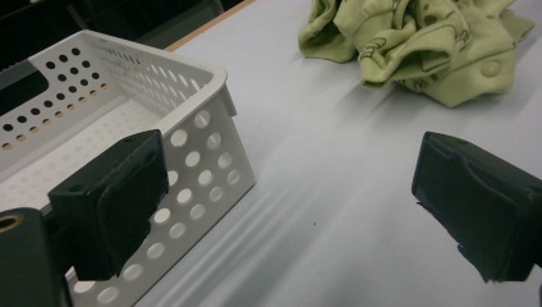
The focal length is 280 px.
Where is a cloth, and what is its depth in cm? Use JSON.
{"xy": [435, 45], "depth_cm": 16.5}
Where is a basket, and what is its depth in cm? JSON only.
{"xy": [87, 118], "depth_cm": 33.0}
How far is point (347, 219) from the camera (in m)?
0.156
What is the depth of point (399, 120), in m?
0.197
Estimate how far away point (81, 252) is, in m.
0.064
